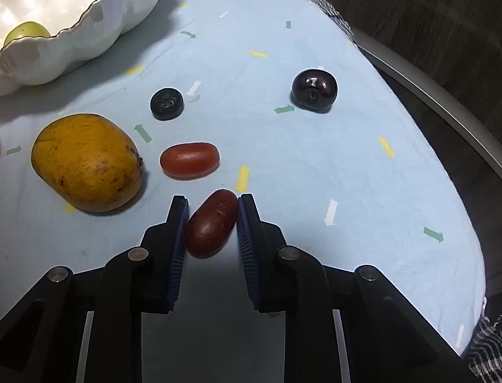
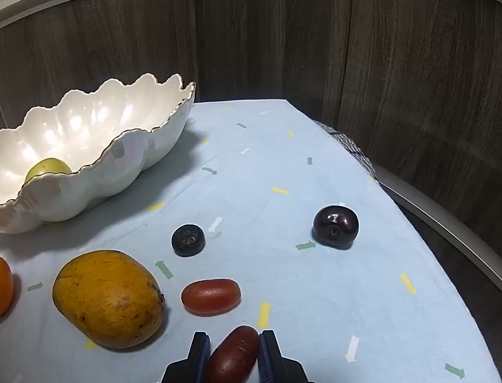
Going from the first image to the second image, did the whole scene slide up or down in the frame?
Down.
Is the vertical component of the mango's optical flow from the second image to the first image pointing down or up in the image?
Up.
